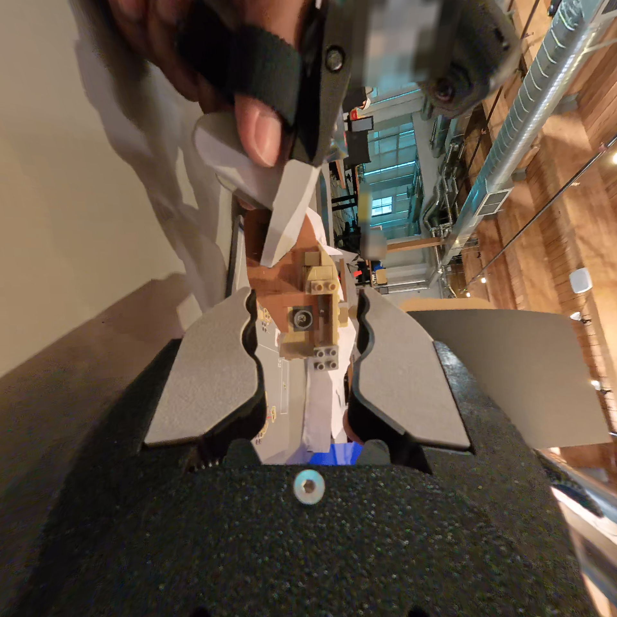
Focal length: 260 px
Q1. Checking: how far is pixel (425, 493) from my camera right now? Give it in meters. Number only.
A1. 0.049

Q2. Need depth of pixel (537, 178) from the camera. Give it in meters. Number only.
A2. 3.976

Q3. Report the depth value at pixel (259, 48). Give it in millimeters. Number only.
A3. 94

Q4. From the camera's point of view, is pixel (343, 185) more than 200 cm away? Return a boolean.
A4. true

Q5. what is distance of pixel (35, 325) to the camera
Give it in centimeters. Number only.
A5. 8.7

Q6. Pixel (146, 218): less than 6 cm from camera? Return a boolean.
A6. false

